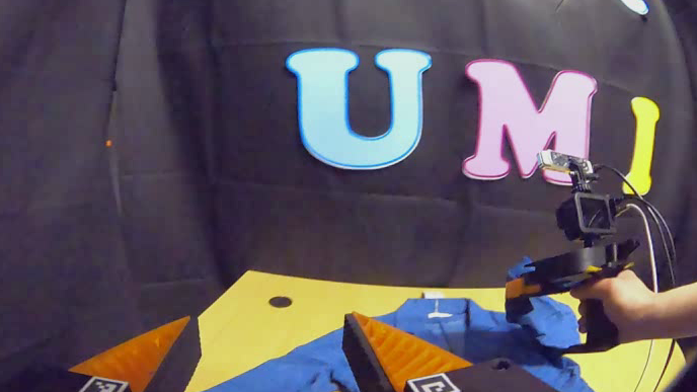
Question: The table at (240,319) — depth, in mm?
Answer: 612 millimeters

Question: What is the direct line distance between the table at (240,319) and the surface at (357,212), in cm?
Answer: 39.5 centimeters

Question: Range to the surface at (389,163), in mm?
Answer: 750 millimeters

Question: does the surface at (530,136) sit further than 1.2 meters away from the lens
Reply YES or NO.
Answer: NO

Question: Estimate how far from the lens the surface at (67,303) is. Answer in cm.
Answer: 55.8 centimeters

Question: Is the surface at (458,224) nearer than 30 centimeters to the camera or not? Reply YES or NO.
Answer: NO

